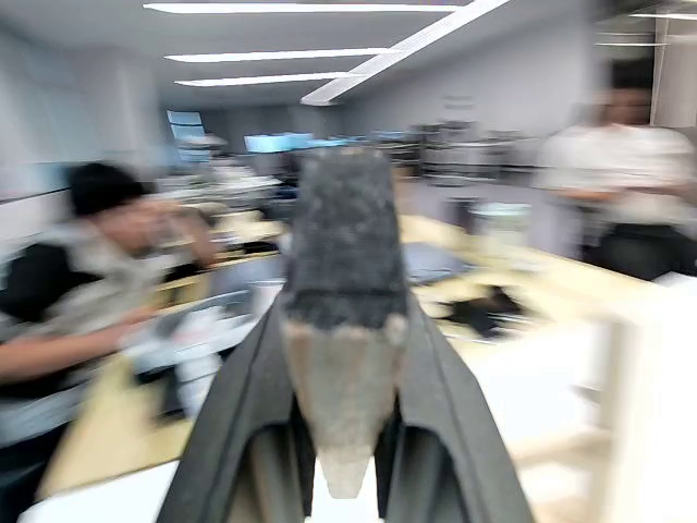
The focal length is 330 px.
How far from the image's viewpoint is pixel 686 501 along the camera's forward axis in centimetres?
32.6

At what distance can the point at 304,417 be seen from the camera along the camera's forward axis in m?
0.061

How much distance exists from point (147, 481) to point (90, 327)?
1.749ft

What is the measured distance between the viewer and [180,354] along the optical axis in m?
0.562

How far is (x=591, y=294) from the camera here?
2.436ft

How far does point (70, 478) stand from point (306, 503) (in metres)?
0.576

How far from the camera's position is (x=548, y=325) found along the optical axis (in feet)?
2.143

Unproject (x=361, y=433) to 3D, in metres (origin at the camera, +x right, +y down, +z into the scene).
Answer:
(0.003, 0.031, 0.064)

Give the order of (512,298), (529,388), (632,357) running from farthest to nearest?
1. (512,298)
2. (529,388)
3. (632,357)

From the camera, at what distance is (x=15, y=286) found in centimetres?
67.8

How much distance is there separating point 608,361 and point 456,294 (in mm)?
560

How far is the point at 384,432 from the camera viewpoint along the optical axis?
0.061 m

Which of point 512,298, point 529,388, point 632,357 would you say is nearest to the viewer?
point 632,357

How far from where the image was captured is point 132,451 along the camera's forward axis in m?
0.478

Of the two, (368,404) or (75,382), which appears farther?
(75,382)

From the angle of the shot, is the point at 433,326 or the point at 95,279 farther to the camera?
the point at 95,279

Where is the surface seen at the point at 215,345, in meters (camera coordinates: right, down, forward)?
(-0.228, 0.132, 0.573)

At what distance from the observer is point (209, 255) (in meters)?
1.185

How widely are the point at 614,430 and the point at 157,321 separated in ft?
2.257

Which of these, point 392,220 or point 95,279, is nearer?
point 392,220

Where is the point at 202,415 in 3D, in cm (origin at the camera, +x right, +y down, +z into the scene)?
(-2.5, 2.5, 5.7)

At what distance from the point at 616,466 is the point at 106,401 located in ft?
2.366

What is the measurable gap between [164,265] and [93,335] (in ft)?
1.161
